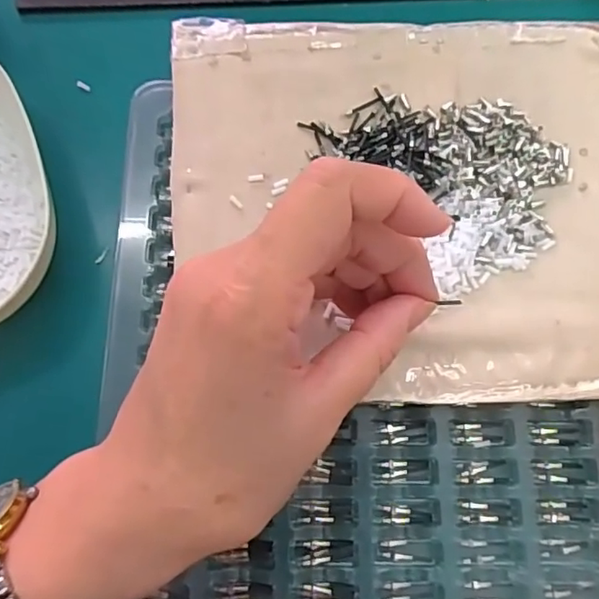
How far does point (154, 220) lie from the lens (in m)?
0.255

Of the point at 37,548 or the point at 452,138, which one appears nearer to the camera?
the point at 37,548

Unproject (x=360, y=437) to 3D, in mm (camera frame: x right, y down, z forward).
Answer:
(25, 55, 228)

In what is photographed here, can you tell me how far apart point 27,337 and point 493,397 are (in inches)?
8.09

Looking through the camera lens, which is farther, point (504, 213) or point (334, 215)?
point (504, 213)

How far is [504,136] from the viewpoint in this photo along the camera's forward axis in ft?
0.820

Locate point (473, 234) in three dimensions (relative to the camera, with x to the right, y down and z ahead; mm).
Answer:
(72, -27, 236)

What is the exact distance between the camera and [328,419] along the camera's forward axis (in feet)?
0.577

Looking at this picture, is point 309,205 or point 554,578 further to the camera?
point 554,578

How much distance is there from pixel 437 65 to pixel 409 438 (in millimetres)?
169

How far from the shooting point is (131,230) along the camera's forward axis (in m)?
0.253

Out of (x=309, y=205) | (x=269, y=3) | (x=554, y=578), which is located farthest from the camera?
(x=269, y=3)

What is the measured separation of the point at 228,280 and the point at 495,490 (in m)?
0.146

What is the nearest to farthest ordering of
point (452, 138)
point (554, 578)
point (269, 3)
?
point (554, 578)
point (452, 138)
point (269, 3)

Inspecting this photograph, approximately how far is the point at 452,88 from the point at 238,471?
0.195 metres

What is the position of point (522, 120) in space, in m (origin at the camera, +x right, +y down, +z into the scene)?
(0.100, -0.079, 0.254)

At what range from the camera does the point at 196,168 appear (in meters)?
0.247

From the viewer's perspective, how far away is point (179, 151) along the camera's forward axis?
0.251 meters

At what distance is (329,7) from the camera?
29.8cm

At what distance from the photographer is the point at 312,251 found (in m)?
0.155

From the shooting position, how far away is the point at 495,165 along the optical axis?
246mm

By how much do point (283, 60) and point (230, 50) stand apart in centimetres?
2.5

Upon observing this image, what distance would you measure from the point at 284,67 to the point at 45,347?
17.3 centimetres
